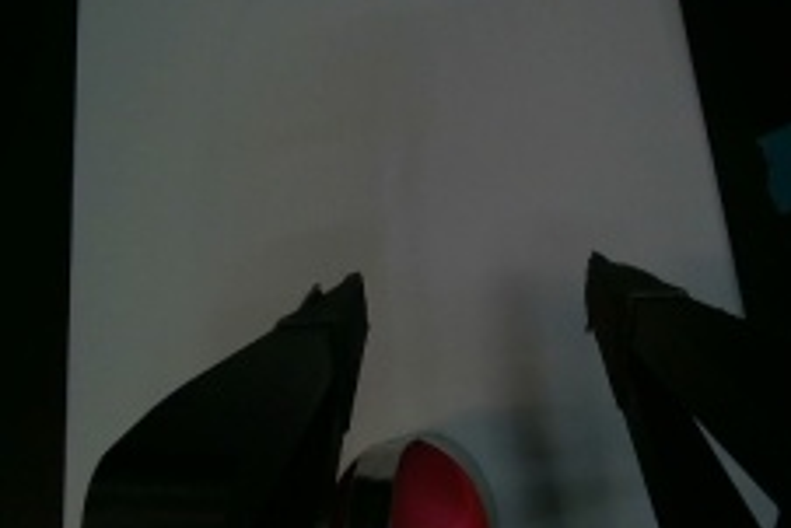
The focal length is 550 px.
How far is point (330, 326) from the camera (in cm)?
11.4
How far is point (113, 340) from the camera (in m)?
0.215
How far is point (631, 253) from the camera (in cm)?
18.6
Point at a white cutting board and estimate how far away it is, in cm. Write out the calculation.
Location: (421, 40)
Endpoints: (74, 217), (721, 235)
Size in pixels = √((721 - 74)² + (235 - 217)²) = 647 px
Actual size ≈ 25.3 cm
Depth = focal length × actual size / size in pixels = 550 × 25.3 / 647 = 21.5 cm
